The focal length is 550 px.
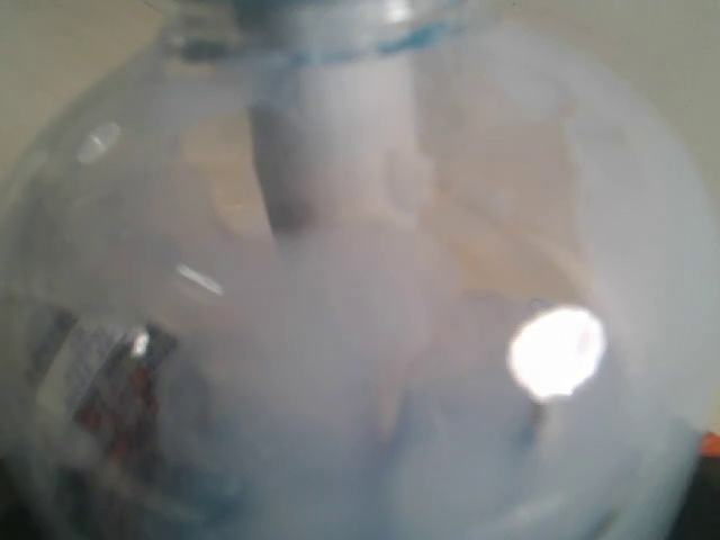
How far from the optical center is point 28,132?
1.254ft

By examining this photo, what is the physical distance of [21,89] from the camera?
0.42 m

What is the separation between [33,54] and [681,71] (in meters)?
0.50

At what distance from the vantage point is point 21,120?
0.39m

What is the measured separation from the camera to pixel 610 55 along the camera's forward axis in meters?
0.38

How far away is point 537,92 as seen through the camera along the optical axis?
41.7 cm

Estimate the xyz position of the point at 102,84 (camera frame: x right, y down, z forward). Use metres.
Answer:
(-0.208, -0.133, 0.456)

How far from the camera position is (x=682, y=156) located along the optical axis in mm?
382

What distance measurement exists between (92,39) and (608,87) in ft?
1.50

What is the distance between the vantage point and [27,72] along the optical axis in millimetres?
449

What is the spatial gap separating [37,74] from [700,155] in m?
0.50

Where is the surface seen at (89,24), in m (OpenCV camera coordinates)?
(-0.270, -0.225, 0.562)

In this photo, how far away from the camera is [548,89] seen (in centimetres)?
41.5

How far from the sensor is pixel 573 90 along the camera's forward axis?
40.7 centimetres

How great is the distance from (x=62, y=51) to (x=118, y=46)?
54mm

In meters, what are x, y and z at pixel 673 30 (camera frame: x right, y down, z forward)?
(0.201, -0.139, 0.358)

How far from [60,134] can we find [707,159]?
438 millimetres
